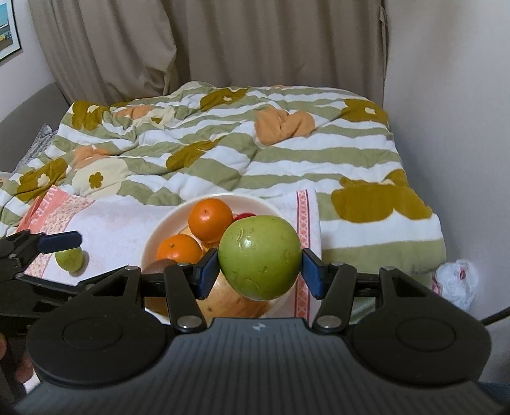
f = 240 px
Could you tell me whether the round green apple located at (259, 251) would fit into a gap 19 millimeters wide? No
